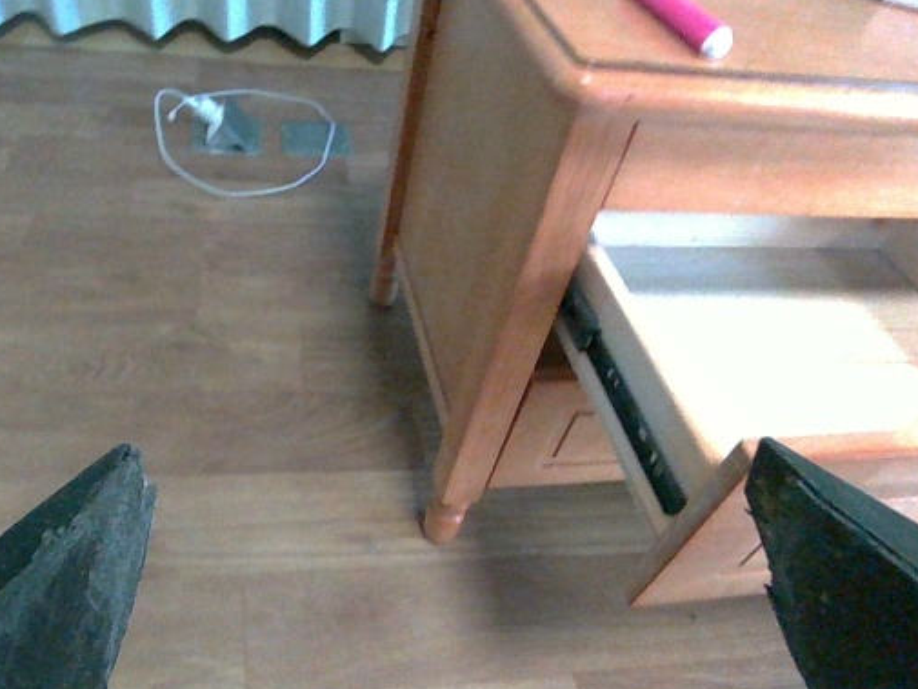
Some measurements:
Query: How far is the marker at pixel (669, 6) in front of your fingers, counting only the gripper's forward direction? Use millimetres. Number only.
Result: 370
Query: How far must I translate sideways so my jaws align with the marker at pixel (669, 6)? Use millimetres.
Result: right 163
